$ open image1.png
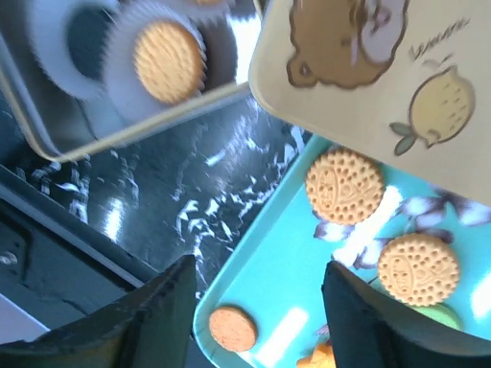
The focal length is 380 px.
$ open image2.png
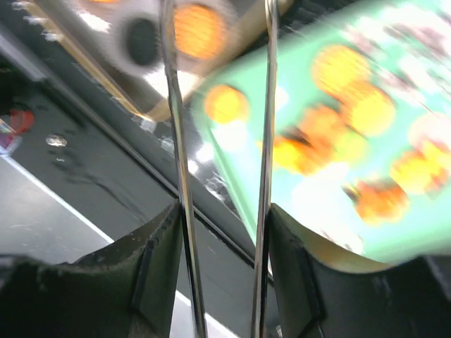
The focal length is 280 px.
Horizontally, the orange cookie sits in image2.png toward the right.
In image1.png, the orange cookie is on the right.
